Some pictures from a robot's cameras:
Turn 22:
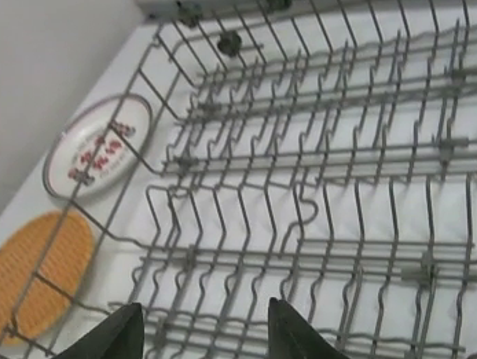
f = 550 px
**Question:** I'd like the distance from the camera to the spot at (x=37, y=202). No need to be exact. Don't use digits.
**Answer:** Seventy-four centimetres

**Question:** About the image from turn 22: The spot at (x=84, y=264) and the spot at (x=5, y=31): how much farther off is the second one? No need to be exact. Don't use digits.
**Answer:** Nineteen centimetres

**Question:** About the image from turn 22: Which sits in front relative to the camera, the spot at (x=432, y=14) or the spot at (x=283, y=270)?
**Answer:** The spot at (x=283, y=270)

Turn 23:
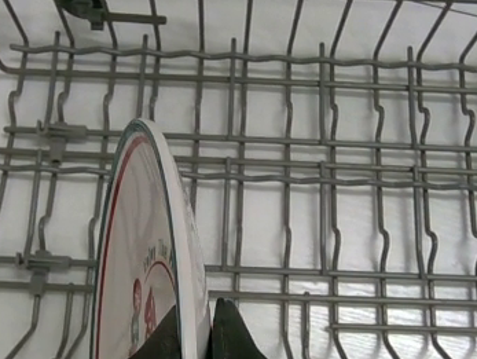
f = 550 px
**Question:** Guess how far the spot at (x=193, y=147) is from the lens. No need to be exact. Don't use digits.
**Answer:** Thirty-five centimetres

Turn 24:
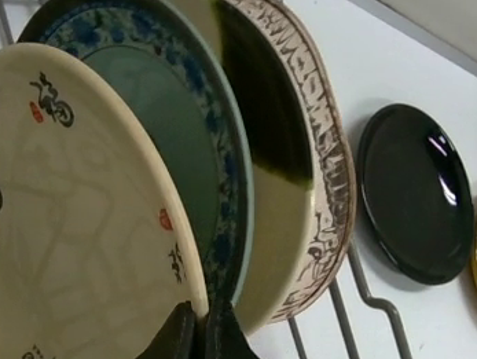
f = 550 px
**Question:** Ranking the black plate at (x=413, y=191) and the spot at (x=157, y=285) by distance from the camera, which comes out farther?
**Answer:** The black plate at (x=413, y=191)

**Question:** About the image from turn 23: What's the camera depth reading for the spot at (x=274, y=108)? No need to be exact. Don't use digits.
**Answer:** Thirty-six centimetres

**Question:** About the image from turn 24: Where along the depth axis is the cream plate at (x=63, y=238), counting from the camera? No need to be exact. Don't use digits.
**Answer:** Nineteen centimetres

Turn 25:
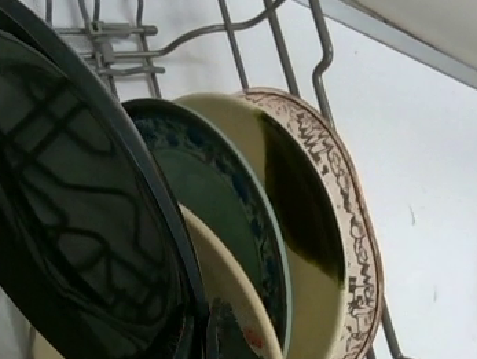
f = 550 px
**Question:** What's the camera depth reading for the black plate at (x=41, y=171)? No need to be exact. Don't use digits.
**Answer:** Seventeen centimetres

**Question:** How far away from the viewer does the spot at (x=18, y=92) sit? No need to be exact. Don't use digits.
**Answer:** Sixteen centimetres

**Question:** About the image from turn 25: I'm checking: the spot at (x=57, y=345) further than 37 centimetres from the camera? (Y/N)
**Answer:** N

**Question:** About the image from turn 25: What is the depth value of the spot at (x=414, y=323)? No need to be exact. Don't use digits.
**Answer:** Forty-two centimetres

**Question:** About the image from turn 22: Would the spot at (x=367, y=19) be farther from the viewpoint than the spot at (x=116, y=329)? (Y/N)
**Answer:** Y

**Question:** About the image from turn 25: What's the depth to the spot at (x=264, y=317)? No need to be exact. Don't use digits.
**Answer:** Seventeen centimetres

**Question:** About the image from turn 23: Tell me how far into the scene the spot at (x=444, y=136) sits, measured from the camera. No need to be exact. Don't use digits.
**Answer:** Thirty-six centimetres

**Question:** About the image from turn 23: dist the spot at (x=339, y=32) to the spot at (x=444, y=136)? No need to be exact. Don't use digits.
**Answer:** Nine centimetres

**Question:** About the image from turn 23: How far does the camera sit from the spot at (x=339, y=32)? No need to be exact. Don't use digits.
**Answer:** Thirty-five centimetres

